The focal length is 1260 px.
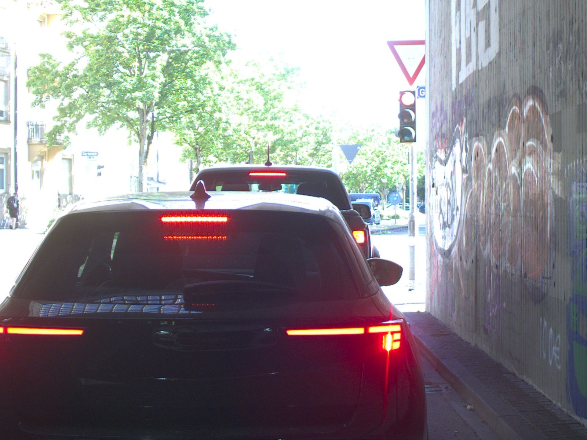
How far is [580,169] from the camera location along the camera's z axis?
8097 millimetres

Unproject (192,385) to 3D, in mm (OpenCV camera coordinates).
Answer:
(-339, 555, 4239)

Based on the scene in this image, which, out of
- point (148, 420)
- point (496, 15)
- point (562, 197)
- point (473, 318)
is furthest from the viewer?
point (473, 318)

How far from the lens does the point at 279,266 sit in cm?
466

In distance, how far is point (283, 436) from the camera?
4.43 meters

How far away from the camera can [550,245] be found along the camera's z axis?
29.5 ft

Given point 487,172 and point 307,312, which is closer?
point 307,312

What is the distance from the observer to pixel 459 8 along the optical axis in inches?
538

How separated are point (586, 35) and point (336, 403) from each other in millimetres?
4225

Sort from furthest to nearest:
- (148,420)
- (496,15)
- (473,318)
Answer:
(473,318) > (496,15) > (148,420)

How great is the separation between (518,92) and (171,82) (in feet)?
158

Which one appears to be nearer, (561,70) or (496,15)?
(561,70)

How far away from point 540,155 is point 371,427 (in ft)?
17.8

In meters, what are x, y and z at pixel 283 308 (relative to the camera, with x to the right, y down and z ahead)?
(-0.04, 0.31, 4.42)

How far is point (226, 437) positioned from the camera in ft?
14.0

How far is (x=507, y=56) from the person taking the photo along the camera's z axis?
10778 millimetres

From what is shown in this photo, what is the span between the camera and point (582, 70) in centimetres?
811

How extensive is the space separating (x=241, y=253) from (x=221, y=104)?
58435mm

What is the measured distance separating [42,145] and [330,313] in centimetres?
5909

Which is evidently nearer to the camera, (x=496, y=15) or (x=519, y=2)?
(x=519, y=2)

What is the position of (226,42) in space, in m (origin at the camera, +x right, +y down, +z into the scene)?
(-3.03, -8.02, 57.19)

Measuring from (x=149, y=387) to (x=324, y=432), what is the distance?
62 centimetres

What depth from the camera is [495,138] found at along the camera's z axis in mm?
11425
